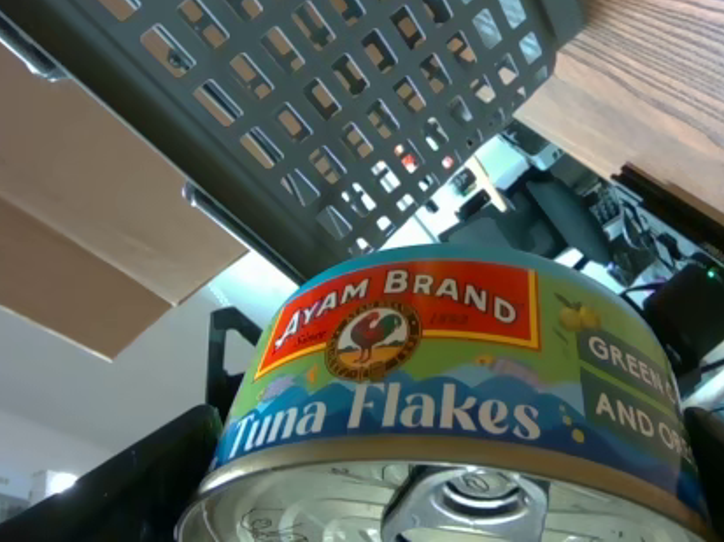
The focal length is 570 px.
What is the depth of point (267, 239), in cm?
34.9
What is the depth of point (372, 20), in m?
0.33
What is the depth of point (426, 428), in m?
0.07
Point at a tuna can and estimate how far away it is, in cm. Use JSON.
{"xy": [456, 411], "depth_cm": 6.6}
